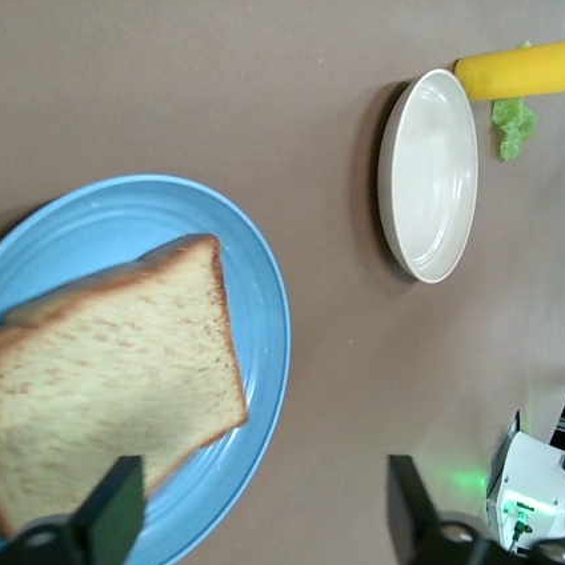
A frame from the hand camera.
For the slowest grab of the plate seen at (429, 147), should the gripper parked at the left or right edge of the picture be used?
left
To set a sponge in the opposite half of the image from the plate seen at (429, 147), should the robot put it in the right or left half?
left
